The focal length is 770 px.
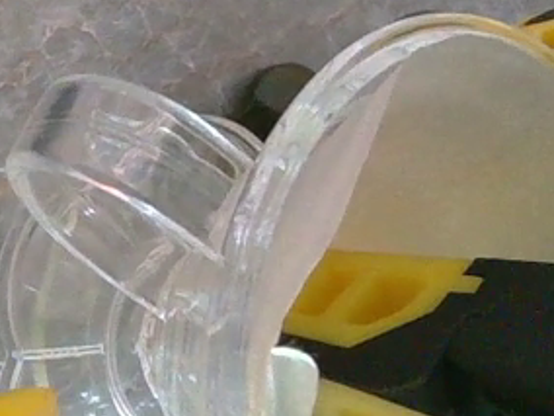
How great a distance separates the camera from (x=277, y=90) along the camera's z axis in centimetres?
32.3

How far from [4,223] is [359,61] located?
0.188 metres

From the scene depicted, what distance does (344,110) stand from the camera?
0.096m

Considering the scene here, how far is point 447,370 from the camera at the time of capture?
0.095 m

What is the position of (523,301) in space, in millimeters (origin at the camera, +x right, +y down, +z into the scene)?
(29, 11, 97)

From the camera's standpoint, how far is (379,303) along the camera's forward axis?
11.1 cm

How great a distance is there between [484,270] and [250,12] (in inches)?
9.83

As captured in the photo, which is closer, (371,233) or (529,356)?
(529,356)

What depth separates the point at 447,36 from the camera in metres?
0.112

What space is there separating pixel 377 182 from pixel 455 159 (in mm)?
14

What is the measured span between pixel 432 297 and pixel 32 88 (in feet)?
0.652

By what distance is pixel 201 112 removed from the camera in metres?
0.313

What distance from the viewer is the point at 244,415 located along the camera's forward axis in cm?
8.4

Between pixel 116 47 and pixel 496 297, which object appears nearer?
pixel 496 297

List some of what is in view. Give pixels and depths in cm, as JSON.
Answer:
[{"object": "white coffee filter", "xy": [480, 155], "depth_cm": 13.7}]

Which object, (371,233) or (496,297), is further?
(371,233)

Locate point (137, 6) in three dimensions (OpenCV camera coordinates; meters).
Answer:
(-0.055, -0.080, 0.294)

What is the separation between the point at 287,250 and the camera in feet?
0.300
